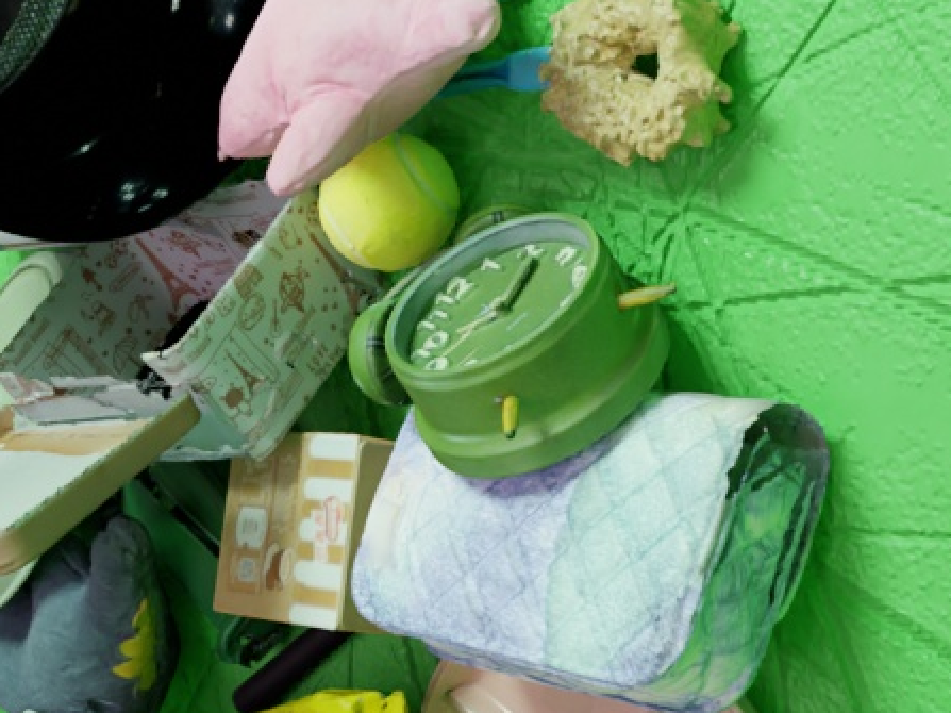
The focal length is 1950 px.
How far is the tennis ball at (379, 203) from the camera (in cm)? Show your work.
Edge pixels: (332, 248), (448, 161)
Actual size ≈ 6.8 cm
Size in pixels = √((448 - 332)² + (248 - 161)²) = 145 px
Distance from the camera = focal length × actual size / size in pixels = 1950 × 6.8 / 145 = 91.4 cm
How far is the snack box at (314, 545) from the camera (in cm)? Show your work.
Edge pixels: (305, 432), (306, 628)
Actual size ≈ 9.7 cm
Size in pixels = √((306 - 305)² + (628 - 432)²) = 196 px
Distance from the camera = focal length × actual size / size in pixels = 1950 × 9.7 / 196 = 96.5 cm
